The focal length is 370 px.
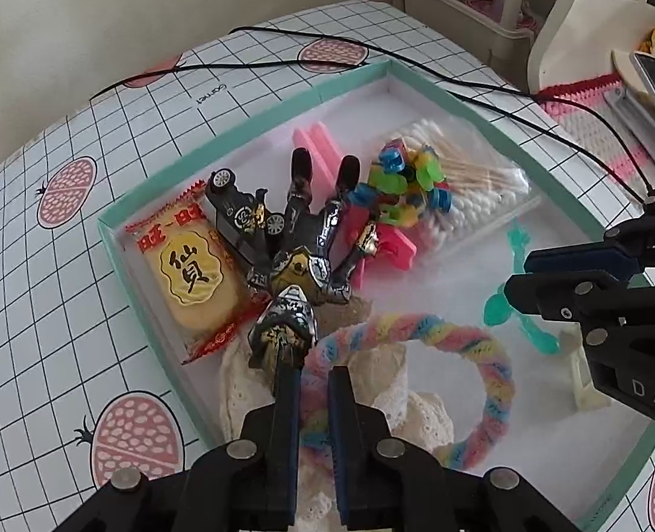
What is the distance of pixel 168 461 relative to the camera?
15.3 centimetres

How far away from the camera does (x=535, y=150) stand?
0.779 feet

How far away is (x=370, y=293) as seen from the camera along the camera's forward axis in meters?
0.188

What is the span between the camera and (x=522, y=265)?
0.162 m

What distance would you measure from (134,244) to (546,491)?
0.263m

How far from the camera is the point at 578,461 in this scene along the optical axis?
0.141 m

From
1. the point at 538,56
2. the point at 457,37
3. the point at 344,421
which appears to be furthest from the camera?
the point at 457,37

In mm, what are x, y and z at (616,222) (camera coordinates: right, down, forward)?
(211, -34, 208)

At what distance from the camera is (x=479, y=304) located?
0.183 metres

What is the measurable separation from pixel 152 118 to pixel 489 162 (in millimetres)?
258

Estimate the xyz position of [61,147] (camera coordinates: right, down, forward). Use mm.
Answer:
(-246, -115, 267)

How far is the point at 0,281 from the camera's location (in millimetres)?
205

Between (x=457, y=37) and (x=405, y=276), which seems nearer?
(x=405, y=276)

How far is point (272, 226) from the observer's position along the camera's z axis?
6.60 inches

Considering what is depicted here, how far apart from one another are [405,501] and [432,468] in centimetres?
1.2

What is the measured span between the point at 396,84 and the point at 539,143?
11.8 cm

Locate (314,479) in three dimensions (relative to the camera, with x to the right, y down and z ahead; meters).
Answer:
(-0.004, 0.073, 0.112)

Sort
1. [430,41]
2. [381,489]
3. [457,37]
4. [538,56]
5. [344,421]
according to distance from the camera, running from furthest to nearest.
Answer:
1. [457,37]
2. [430,41]
3. [538,56]
4. [344,421]
5. [381,489]

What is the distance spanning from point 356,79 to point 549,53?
176 millimetres

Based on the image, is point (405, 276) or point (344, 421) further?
point (405, 276)

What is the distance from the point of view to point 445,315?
0.181m

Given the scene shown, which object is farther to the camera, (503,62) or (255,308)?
(503,62)

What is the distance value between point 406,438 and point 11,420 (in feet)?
0.783
